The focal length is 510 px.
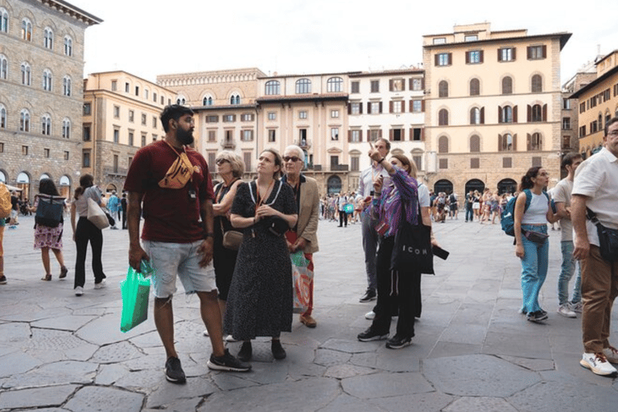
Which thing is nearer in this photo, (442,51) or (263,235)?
(263,235)

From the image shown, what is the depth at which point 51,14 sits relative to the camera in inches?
1670

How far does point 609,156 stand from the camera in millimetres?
3549

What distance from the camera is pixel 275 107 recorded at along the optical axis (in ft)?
180

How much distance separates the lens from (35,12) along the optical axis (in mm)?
40969

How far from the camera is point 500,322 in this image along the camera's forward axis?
15.9ft

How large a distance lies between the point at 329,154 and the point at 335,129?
2649mm

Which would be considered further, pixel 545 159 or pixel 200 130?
pixel 200 130

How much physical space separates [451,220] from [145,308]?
90.9 feet

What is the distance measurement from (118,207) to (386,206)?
21.3 metres

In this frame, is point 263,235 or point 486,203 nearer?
point 263,235

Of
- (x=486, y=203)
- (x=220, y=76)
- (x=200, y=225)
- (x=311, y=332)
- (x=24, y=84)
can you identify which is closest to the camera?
(x=200, y=225)

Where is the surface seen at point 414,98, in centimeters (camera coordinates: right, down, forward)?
(1011, -1034, 4953)

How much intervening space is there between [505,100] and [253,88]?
29263 millimetres

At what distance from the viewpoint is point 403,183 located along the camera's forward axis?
13.2ft

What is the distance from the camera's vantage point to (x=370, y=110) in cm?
5147

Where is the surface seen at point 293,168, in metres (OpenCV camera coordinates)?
(-0.14, -0.33, 4.51)

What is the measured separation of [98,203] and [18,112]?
4014 cm

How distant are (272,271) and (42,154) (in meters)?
45.1

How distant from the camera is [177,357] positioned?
11.1ft

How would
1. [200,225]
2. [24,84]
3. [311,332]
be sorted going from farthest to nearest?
[24,84]
[311,332]
[200,225]

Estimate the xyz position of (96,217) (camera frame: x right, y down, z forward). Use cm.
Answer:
(-262, 14, 635)

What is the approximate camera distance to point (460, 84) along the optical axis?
4694cm
